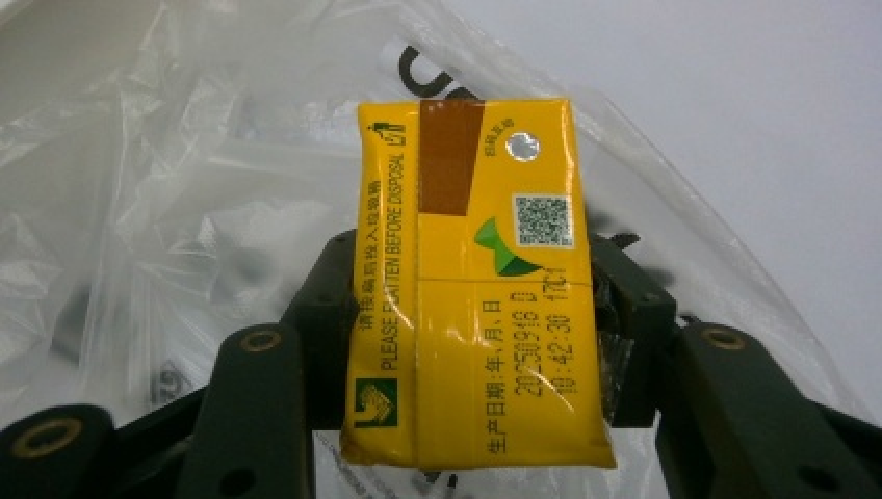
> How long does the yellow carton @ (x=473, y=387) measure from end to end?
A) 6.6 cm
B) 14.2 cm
A
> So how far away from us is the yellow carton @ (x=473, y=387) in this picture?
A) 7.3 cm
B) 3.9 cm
A
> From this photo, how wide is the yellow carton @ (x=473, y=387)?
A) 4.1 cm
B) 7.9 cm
A
